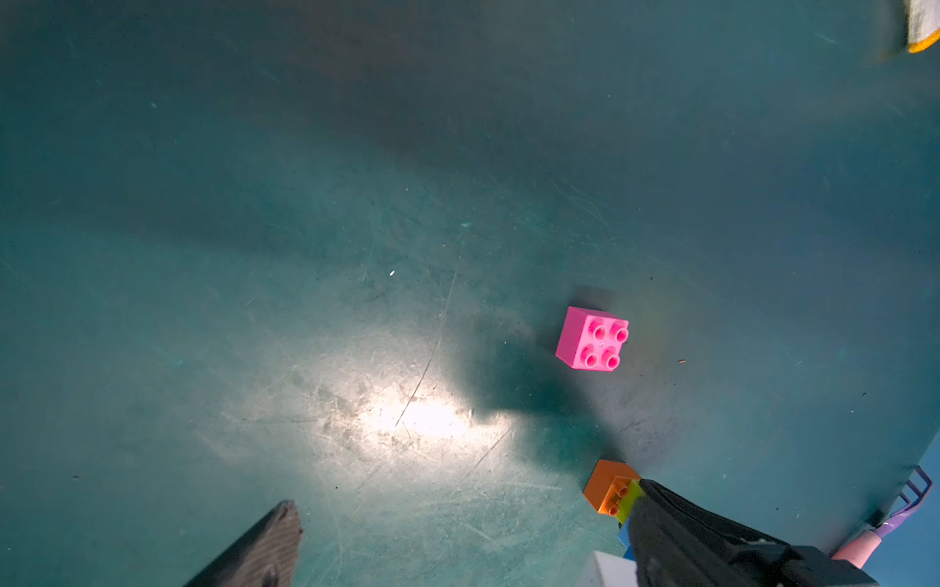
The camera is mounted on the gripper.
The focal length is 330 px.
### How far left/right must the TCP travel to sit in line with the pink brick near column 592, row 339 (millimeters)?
Right by 75 millimeters

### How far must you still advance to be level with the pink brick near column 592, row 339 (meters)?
~0.103 meters

